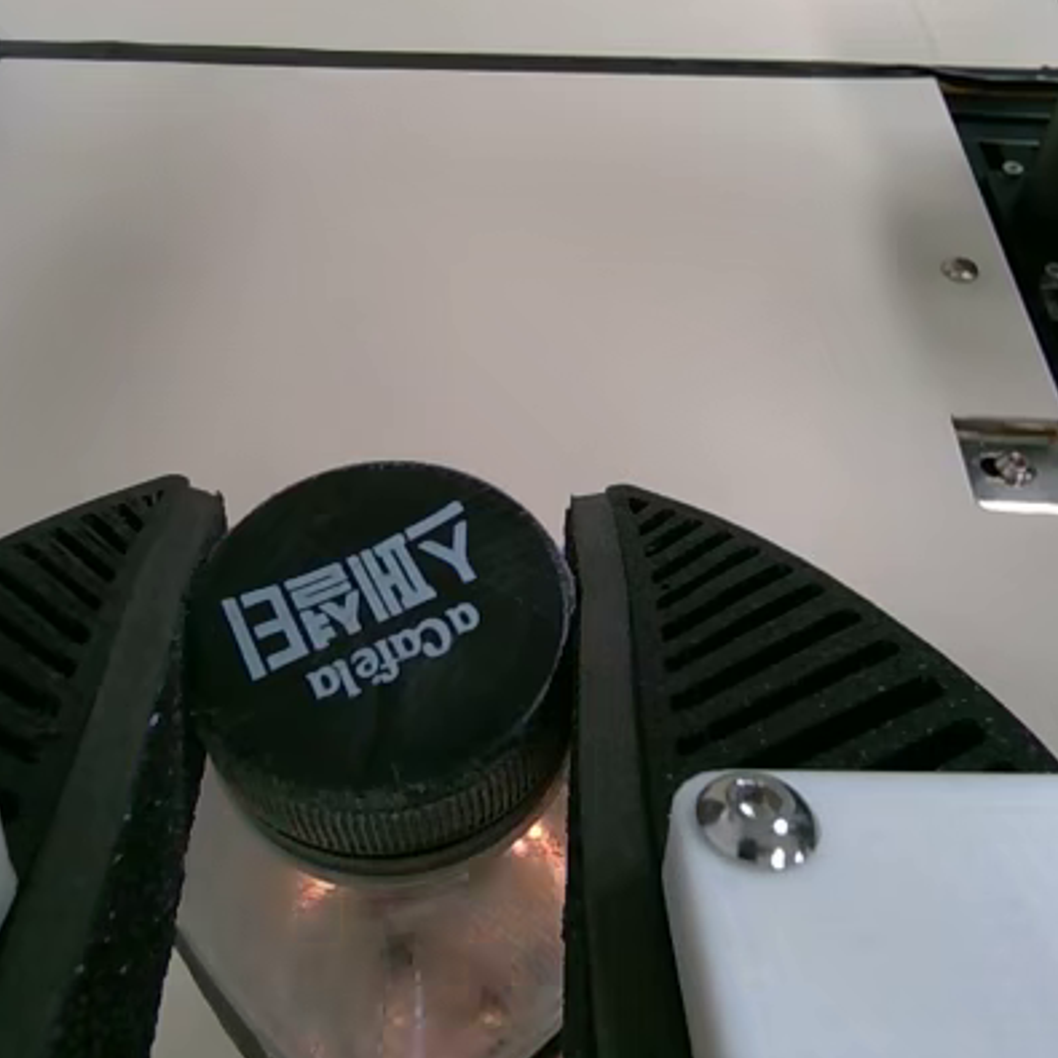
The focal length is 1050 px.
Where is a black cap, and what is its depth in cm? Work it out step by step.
Position in the image: (381, 614)
Edge pixels: (380, 464), (380, 869)
Size in the image = 869 - 464 = 405 px
True size ~ 4.2 cm
Depth = focal length * true size / size in the image = 1050 * 4.2 / 405 = 10.9 cm
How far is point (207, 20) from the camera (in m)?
0.547
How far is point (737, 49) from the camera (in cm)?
52.0
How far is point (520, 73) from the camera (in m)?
0.505
